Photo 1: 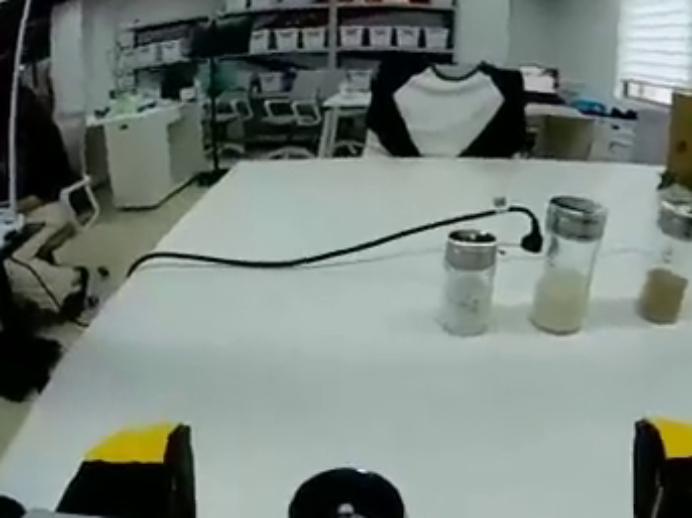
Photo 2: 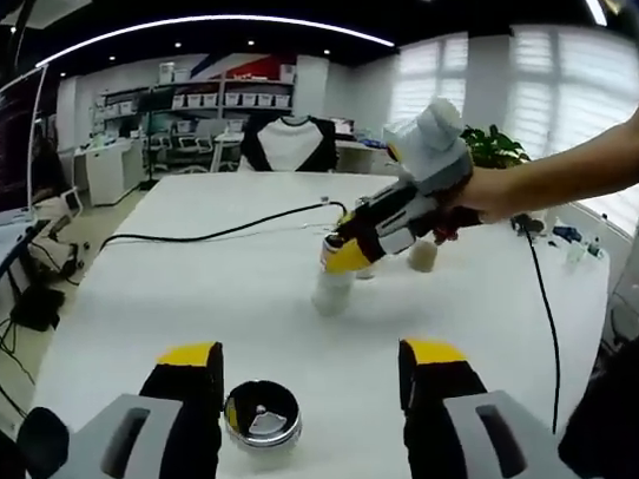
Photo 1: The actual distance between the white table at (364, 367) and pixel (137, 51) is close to 5.8 metres.
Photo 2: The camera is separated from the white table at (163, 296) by 0.3 metres.
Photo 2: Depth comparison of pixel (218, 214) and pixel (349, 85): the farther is pixel (349, 85).
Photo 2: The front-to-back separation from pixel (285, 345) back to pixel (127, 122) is 3.3 metres.
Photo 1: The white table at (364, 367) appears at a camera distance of 0.3 metres.
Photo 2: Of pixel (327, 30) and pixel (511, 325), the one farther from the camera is pixel (327, 30).
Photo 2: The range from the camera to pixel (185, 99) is 3.7 metres.
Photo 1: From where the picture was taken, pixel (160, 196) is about 3.3 metres away.
